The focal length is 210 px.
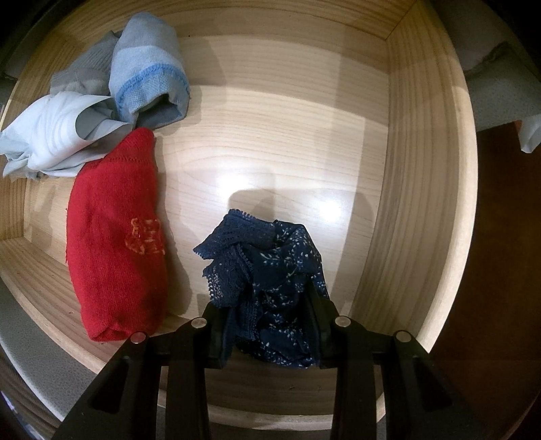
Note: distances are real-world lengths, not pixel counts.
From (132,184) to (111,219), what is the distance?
0.022m

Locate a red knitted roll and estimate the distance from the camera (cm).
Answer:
(115, 244), 8.4 cm

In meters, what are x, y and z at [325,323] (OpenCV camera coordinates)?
(0.022, 0.037, 0.075)

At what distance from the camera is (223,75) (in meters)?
0.110

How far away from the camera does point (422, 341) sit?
6.5 centimetres

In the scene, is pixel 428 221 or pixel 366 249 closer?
pixel 428 221

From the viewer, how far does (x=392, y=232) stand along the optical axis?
109mm

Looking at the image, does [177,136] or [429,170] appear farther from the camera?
[177,136]

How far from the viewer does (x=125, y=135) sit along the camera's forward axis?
0.092 metres

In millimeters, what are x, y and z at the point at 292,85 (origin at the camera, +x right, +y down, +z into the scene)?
(14, -93, 111)

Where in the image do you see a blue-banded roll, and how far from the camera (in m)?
[145,88], 0.070 m

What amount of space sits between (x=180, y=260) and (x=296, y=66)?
0.150 m

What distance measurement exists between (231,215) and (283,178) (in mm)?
43

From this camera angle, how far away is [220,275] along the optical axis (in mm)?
87

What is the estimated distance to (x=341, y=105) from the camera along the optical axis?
0.369ft

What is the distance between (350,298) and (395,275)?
0.038 meters

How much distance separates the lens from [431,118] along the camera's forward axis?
7.6cm

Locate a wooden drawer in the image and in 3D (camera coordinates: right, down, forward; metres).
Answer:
[416,190], at (0.079, -0.021, 0.091)

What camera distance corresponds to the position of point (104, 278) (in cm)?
7.5
